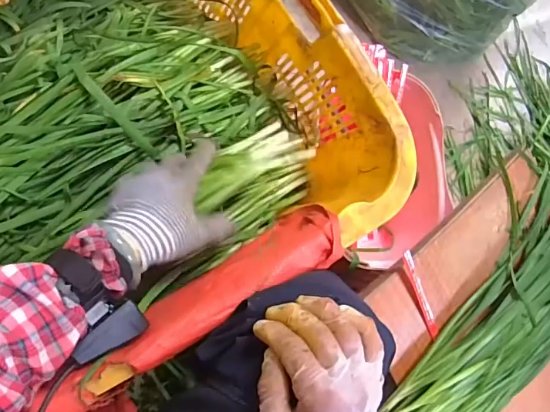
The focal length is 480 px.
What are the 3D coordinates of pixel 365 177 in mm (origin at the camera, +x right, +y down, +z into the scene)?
(101, -34, 523)

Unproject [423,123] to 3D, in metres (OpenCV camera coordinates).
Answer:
(0.242, -0.137, 0.730)

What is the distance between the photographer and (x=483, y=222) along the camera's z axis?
1.853ft

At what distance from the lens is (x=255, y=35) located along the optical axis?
1.906 ft

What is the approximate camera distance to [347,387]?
0.28 m

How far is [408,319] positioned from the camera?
1.700 feet

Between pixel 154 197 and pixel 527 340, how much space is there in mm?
475

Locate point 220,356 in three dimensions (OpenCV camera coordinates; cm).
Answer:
(-4.0, 11.4, 34.8)

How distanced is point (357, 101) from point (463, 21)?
1.610 ft

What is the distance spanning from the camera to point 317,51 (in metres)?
0.50

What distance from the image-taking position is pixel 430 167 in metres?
0.75

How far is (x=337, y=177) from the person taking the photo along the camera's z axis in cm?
58.0

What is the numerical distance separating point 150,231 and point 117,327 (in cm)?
8.5

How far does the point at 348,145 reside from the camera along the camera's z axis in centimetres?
54.8

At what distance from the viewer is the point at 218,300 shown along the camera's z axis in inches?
15.33
